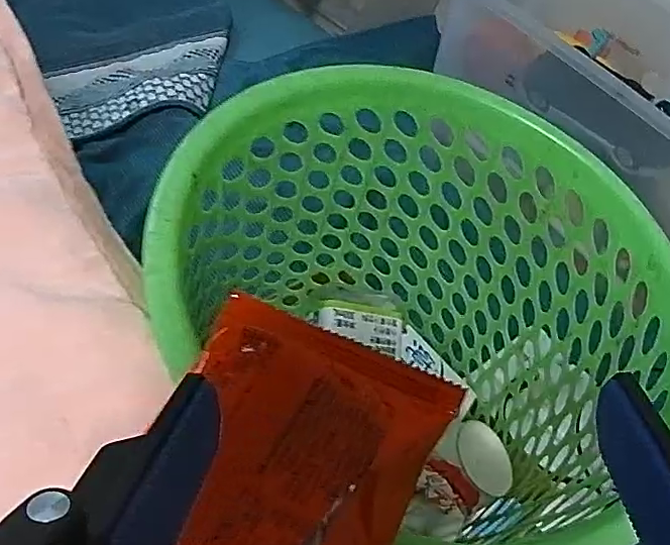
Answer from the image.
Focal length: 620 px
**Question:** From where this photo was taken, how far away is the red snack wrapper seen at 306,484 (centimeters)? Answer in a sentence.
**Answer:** From the lens, the red snack wrapper seen at 306,484 is about 17.1 cm away.

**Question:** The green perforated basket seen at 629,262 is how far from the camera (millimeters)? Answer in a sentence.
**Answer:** Measured from the camera, the green perforated basket seen at 629,262 is 321 mm away.

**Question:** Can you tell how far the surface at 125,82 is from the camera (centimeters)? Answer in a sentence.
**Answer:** The camera is separated from the surface at 125,82 by 74.2 cm.

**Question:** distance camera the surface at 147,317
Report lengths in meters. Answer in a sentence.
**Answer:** The distance from the camera to the surface at 147,317 is 0.221 m.

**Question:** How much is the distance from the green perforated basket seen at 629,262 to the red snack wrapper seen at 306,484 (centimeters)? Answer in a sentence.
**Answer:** In the real scene, the green perforated basket seen at 629,262 and the red snack wrapper seen at 306,484 are separated by 23.8 cm, point to point.

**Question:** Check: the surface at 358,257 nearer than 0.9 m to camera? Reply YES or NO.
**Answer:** YES

